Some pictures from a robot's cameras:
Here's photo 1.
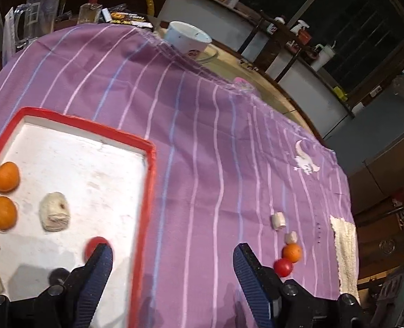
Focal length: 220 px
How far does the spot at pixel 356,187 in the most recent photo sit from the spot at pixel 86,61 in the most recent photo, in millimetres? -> 1739 mm
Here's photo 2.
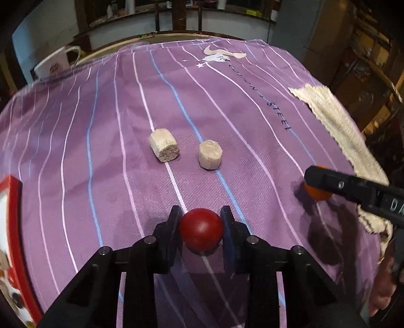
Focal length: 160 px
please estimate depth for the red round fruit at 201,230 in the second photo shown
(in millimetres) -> 97 mm
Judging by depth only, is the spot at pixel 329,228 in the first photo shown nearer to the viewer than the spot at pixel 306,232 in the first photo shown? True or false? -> False
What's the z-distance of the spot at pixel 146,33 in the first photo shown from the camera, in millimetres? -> 374 mm
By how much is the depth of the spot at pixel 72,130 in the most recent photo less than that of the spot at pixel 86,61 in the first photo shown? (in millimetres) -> 145 mm
